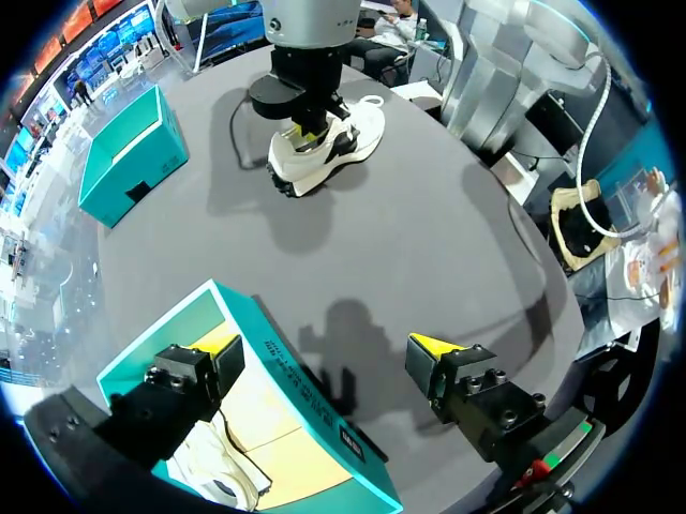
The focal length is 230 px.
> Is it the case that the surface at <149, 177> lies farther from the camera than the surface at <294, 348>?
yes
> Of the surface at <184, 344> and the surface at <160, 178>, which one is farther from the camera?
the surface at <160, 178>
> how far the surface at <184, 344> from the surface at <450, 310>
44.5 cm
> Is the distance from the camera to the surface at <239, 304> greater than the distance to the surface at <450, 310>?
no
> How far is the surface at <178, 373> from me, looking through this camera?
5.7 cm
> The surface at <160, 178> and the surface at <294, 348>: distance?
50.8 cm
